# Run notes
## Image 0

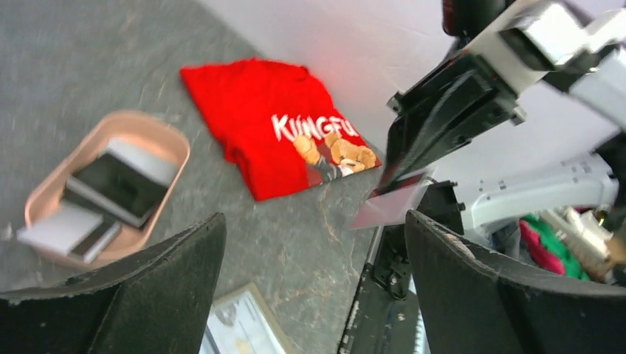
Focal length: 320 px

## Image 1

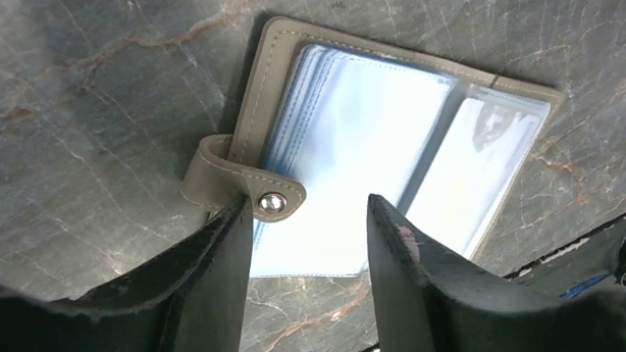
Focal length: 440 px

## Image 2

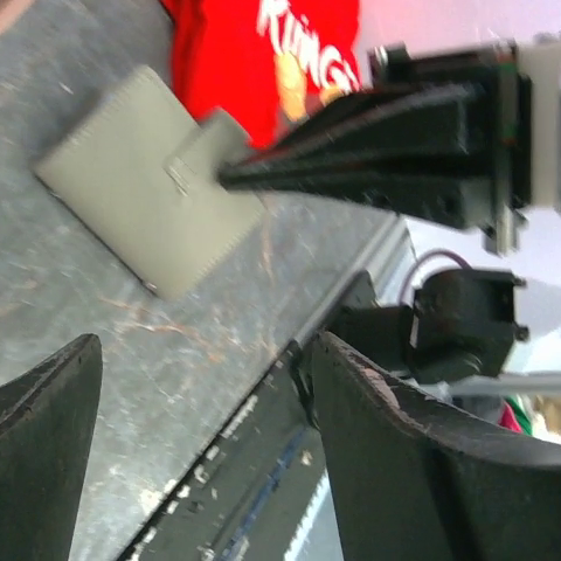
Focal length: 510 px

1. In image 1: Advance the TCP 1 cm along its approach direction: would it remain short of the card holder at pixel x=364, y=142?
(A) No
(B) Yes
(B)
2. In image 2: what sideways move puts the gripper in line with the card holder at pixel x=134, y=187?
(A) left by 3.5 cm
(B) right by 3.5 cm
(A)
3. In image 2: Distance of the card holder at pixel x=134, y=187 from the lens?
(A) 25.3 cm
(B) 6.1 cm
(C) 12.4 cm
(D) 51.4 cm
(A)
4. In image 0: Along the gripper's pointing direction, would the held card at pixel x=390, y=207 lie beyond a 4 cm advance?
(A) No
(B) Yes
(B)
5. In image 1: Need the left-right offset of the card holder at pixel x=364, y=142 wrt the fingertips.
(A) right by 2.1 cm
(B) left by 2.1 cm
(A)
